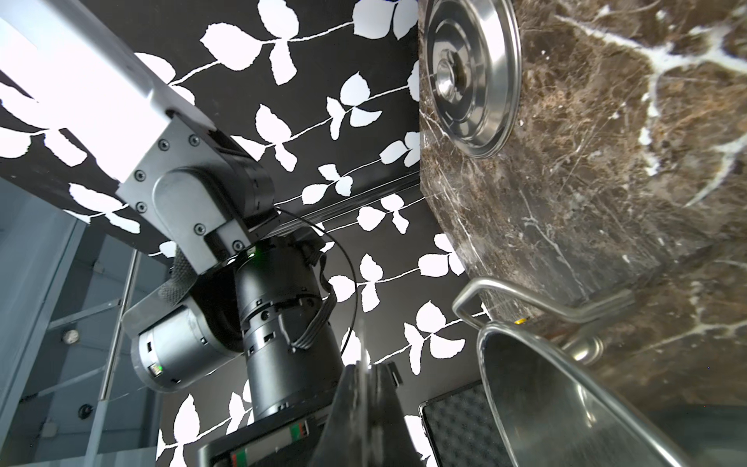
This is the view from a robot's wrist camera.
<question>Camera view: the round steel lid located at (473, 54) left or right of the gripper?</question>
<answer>right</answer>
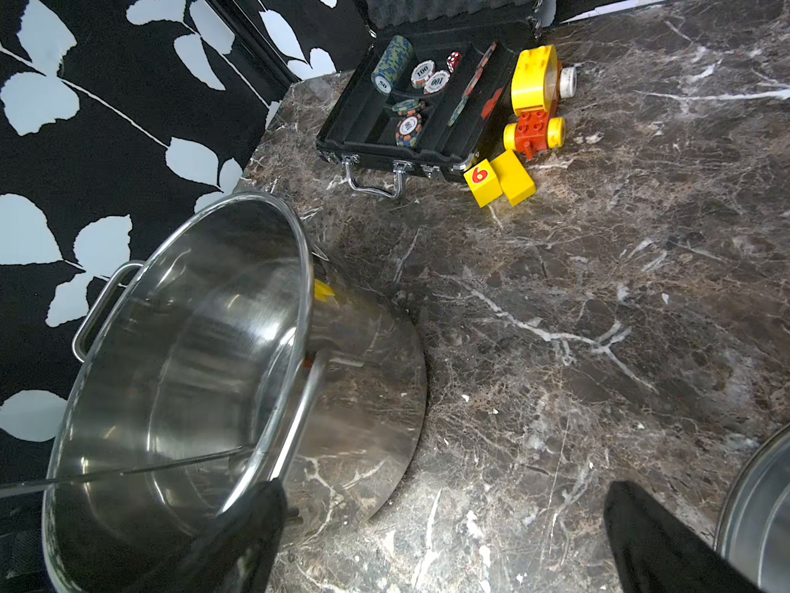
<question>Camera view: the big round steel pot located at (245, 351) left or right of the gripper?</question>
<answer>left</answer>
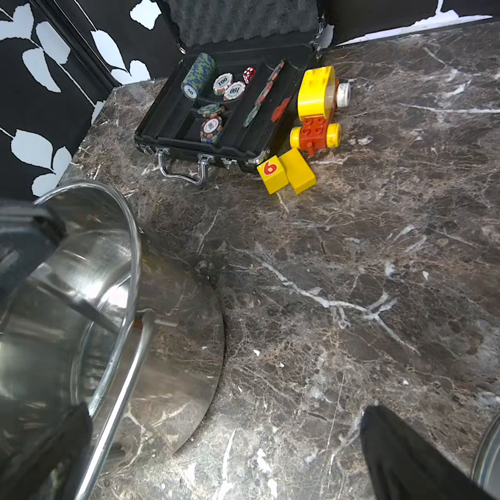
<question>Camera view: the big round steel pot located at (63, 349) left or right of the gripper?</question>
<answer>left</answer>
